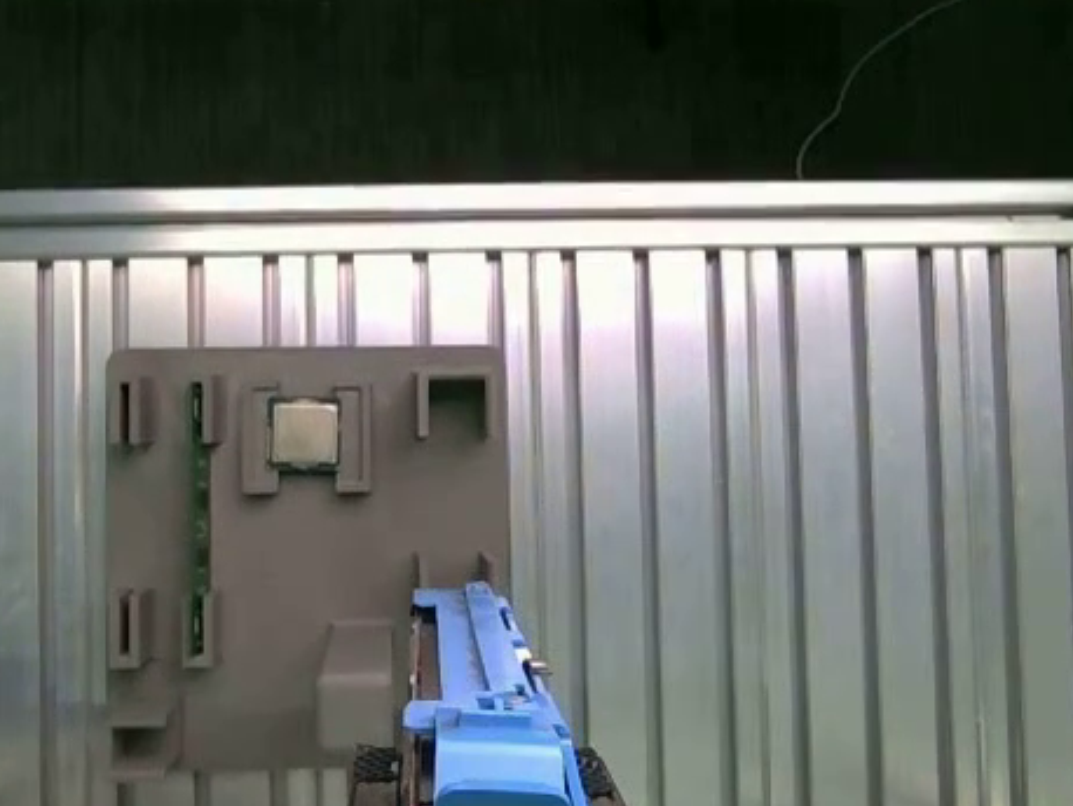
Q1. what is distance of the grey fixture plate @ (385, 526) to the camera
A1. Approximately 48.0cm

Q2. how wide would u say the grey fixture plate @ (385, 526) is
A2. Approximately 19.0cm

